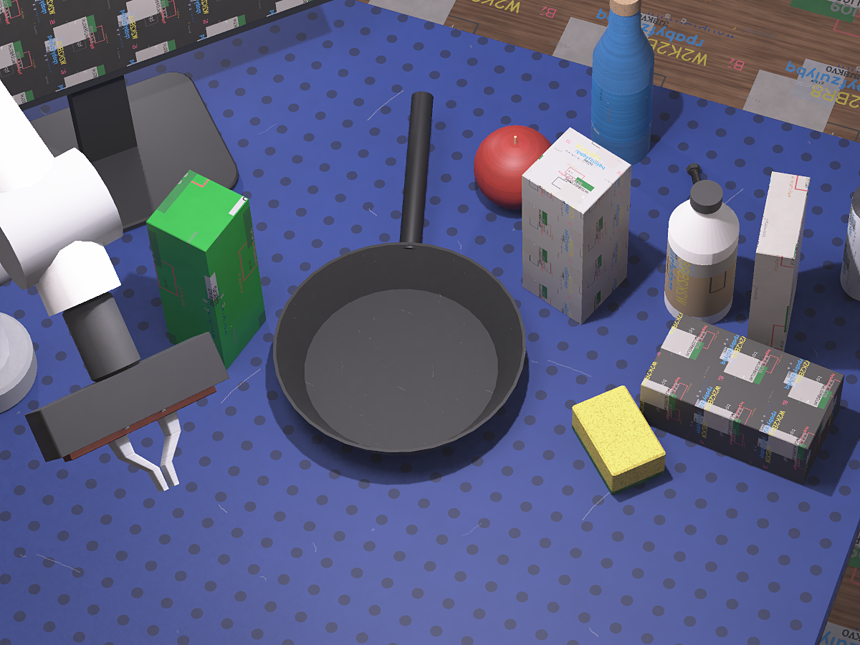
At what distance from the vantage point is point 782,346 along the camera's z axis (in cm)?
263.8

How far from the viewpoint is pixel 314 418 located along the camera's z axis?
262.0 centimetres

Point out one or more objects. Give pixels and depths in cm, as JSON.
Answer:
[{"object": "bottle", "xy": [701, 255], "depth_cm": 260.2}]

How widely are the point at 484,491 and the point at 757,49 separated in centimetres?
128.8

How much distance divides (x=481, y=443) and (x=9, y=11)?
23.47 inches

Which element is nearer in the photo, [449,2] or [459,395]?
[459,395]

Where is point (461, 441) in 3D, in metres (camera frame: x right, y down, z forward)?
(0.029, 0.112, 2.633)

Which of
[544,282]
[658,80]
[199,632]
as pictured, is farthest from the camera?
[658,80]

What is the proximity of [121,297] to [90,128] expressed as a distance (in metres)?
0.177

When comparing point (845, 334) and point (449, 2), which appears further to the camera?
point (449, 2)

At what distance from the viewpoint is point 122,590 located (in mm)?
2555

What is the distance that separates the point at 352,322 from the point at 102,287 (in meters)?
0.573

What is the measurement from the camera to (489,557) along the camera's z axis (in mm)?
2561

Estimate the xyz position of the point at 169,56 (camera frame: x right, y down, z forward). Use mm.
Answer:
(-255, -260, 2733)

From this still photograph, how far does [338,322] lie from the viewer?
8.890 feet

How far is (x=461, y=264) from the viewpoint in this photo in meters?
2.701

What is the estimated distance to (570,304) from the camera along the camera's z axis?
2.689 metres

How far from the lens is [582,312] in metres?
2.686
